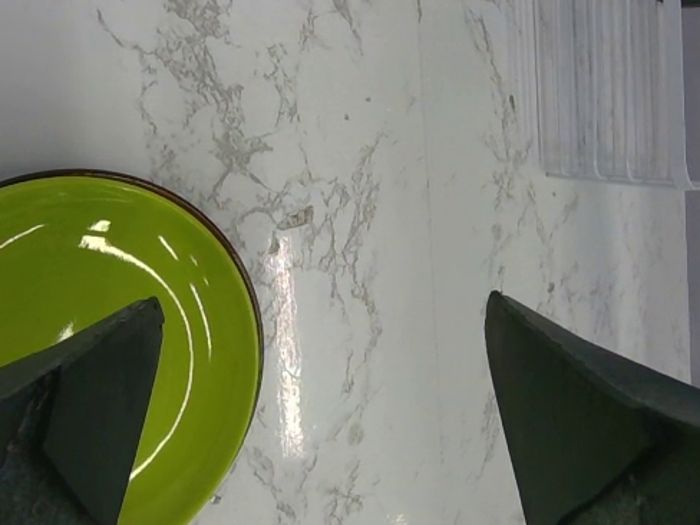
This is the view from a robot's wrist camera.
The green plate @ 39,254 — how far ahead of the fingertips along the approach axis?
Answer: The green plate @ 39,254: 4.9 cm.
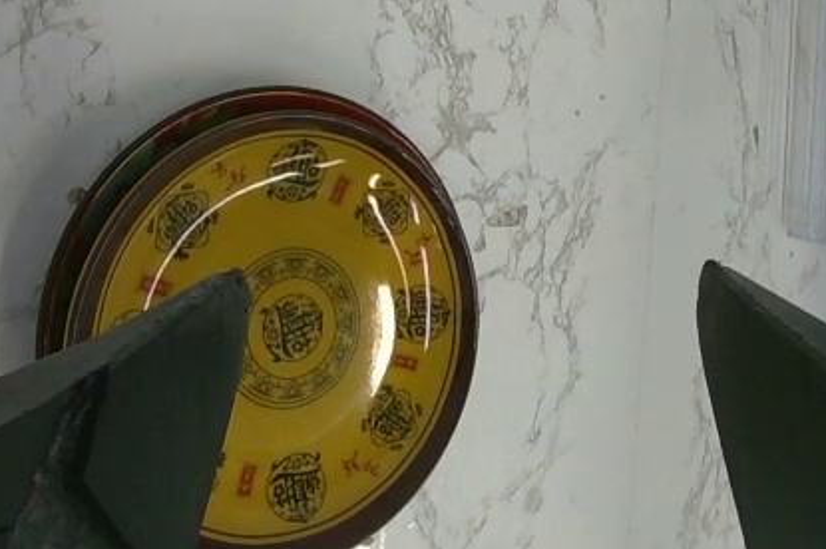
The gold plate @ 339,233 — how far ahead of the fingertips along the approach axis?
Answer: The gold plate @ 339,233: 8.6 cm.
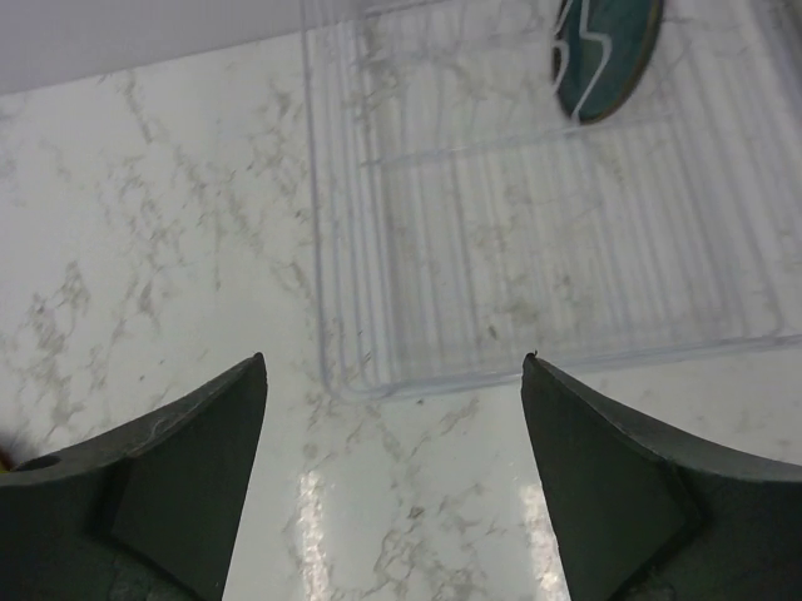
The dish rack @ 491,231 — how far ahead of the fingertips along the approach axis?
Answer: The dish rack @ 491,231: 23.6 cm.
